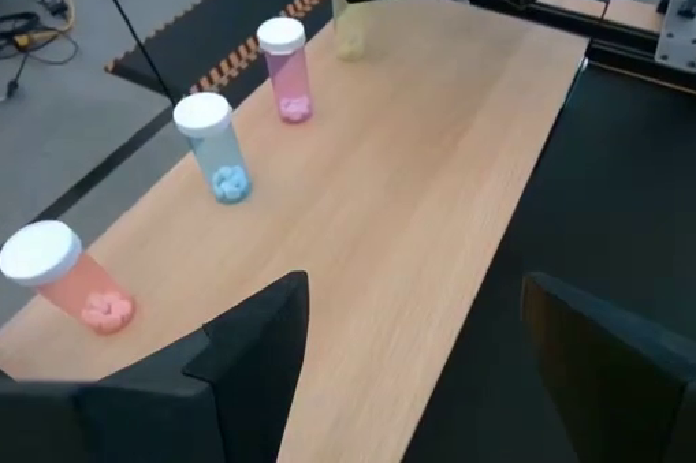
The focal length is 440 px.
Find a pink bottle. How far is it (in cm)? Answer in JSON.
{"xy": [45, 262], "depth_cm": 16.2}
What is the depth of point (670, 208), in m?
0.435
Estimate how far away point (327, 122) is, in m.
0.293
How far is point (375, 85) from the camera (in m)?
0.316
